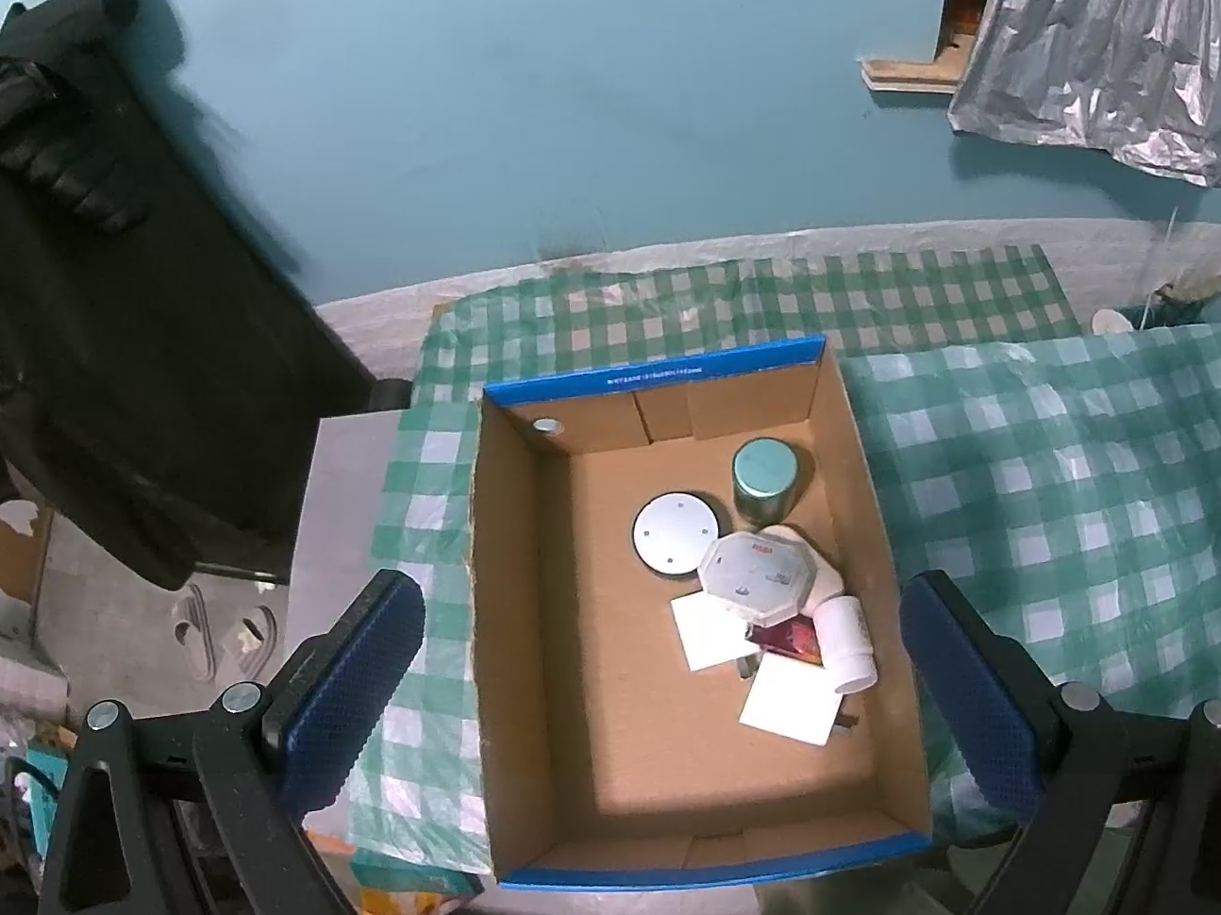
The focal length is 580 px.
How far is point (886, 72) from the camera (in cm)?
62.5
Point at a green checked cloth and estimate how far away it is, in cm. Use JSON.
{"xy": [1088, 507], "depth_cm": 37.7}
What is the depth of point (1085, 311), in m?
1.086
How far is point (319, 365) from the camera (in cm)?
102.0
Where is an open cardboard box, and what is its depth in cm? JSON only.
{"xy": [531, 620], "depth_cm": 38.1}
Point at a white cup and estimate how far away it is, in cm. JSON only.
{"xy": [844, 640], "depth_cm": 32.0}
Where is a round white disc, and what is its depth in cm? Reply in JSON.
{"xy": [675, 530], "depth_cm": 39.1}
